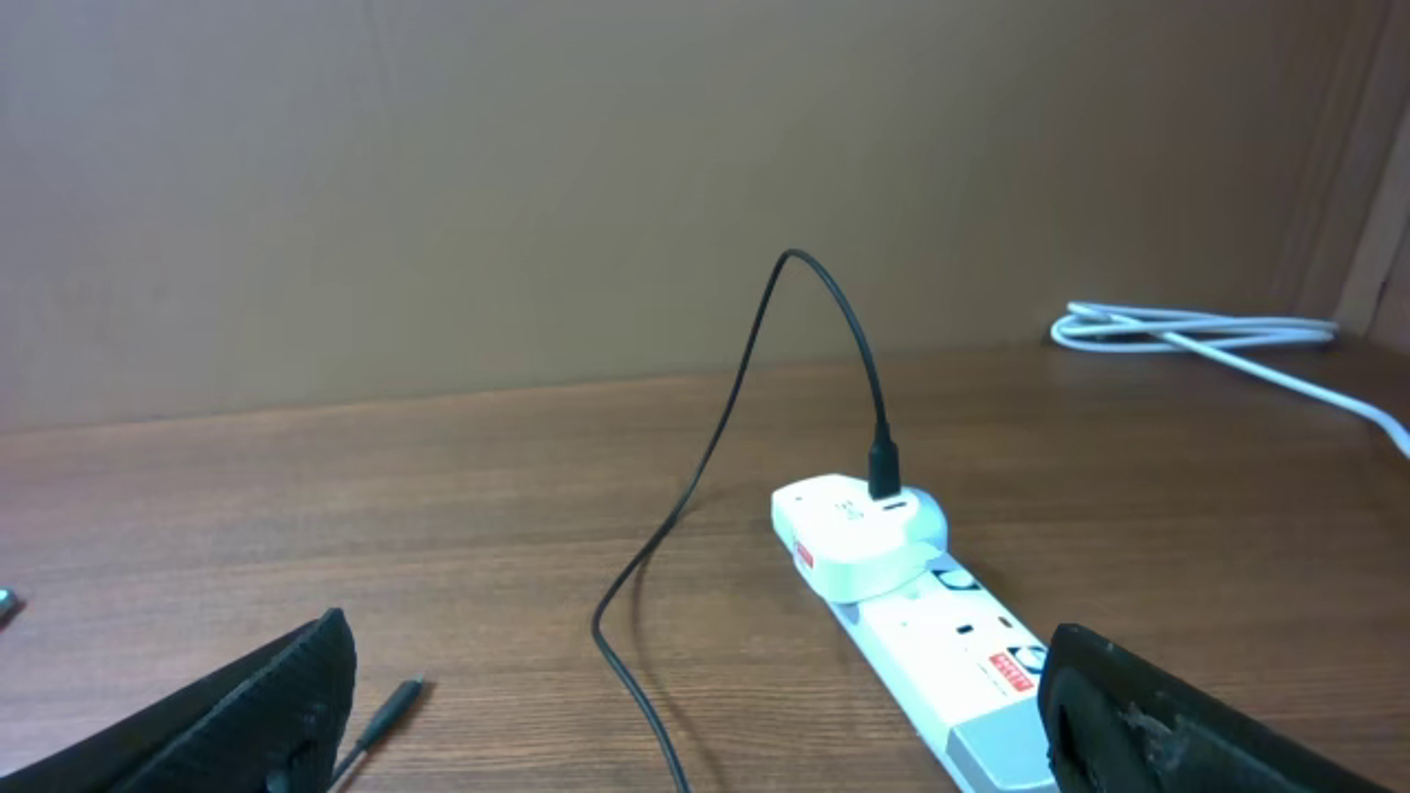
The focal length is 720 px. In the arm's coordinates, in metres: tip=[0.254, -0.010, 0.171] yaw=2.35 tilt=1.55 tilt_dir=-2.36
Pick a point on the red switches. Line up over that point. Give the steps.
Red switches: pixel (1012, 659)
Where the gripper would land: below the image
Gap right in the image ≈ 0.112 m
Gap up in the image ≈ 0.142 m
Image right, in the arm's axes = (cos(yaw), sin(yaw)) = (cos(2.35), sin(2.35)) = (-0.703, 0.711)
Image up, in the arm's axes = (-sin(yaw), cos(yaw)) = (-0.711, -0.703)
Move = gap right · image right + gap up · image up = 0.112 · (-0.703, 0.711) + 0.142 · (-0.711, -0.703) = (-0.180, -0.020) m
Goal = tip + move = (0.254, -0.010) + (-0.180, -0.020) = (0.074, -0.030) m
Length of the move = √((-0.180)² + (-0.020)²) = 0.181 m
Already lined up (within 0.02 m)? 0.181 ≥ 0.02, so no
